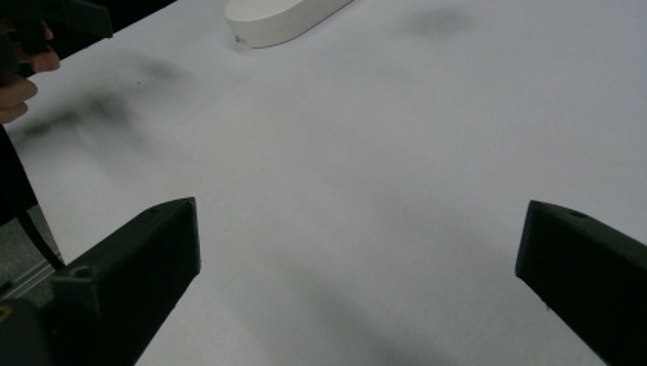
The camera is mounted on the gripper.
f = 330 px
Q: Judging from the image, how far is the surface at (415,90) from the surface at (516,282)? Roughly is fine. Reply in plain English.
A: roughly 0.15 m
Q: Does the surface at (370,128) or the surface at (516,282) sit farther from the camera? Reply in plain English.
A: The surface at (370,128) is farther.
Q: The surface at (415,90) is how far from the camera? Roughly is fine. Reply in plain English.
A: 0.24 m from the camera.
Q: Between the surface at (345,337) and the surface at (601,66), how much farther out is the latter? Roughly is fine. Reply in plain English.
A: Around 0.06 m, I think.
